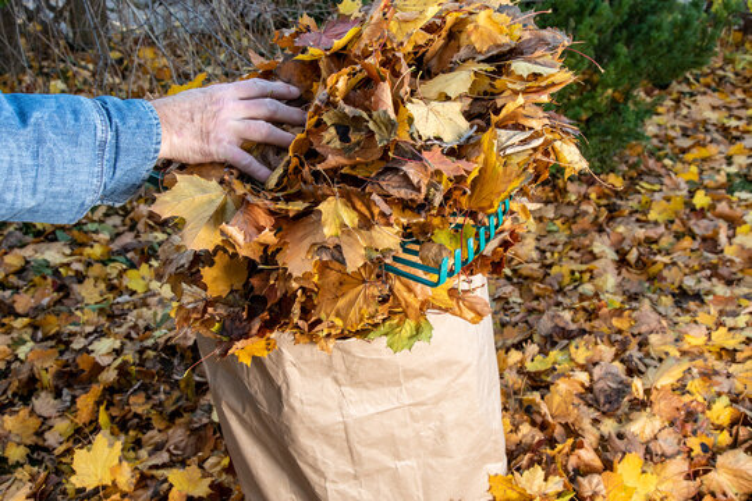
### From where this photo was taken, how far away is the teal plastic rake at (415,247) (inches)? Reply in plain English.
The distance between the lens and the teal plastic rake at (415,247) is 41.8 inches.

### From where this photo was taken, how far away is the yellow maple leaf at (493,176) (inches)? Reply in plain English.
The distance between the lens and the yellow maple leaf at (493,176) is 39.8 inches.

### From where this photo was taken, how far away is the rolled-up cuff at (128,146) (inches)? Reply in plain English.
The distance between the lens and the rolled-up cuff at (128,146) is 40.9 inches.

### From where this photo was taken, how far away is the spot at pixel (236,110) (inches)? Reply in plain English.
The distance between the lens and the spot at pixel (236,110) is 41.3 inches.

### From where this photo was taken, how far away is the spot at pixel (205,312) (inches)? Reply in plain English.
The distance between the lens and the spot at pixel (205,312) is 43.7 inches.

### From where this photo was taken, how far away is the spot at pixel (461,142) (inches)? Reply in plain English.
The distance between the lens and the spot at pixel (461,142) is 39.8 inches.

